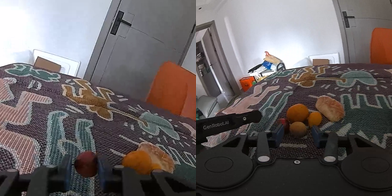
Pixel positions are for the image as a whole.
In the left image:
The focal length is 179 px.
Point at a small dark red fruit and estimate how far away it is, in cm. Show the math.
Pixel: (85, 163)
Opposite edges: (85, 151), (85, 177)
Apparent size = 177 - 151 = 26 px
True size ≈ 2.2 cm
Distance = focal length · true size / apparent size = 179 · 2.2 / 26 = 15.1 cm
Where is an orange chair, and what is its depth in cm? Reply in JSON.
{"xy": [183, 95], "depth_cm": 77.1}
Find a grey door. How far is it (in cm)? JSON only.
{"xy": [147, 24], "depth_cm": 142.9}
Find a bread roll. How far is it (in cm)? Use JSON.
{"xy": [158, 156], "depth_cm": 24.9}
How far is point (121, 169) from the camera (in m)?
0.10
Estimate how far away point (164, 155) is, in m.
0.25
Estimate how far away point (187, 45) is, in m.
1.49
